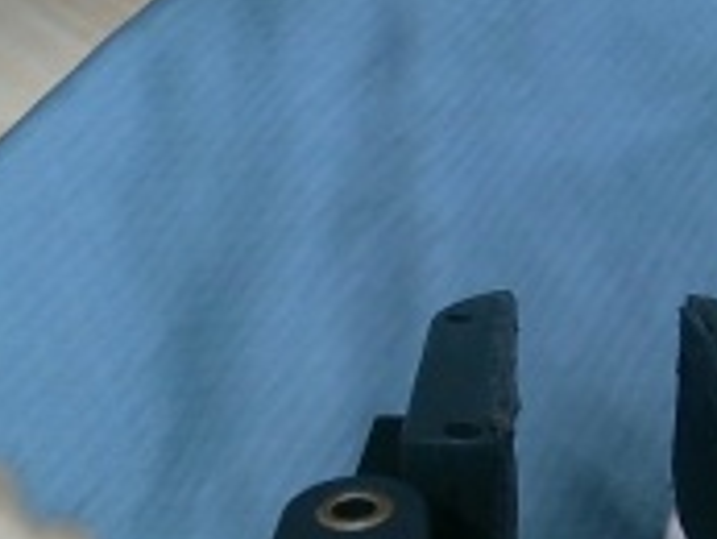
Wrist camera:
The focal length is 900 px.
### In terms of depth, which comes first from the camera: point (706, 234) or the cloth at (478, 114)?
point (706, 234)

### Estimate the true distance between point (578, 130) and the cloth at (478, 114). I need it in inches. Leave out the unit.
0.7

### what is distance of point (246, 263) to the camera
I need it in inches. Leave out the unit.
6.0

### I want to know how far point (640, 167) is from the camera. I need it in inches. Leave out the unit.
5.9

### For this image, determine the depth of point (176, 300). I need it in inches. Leave out the unit.
5.9

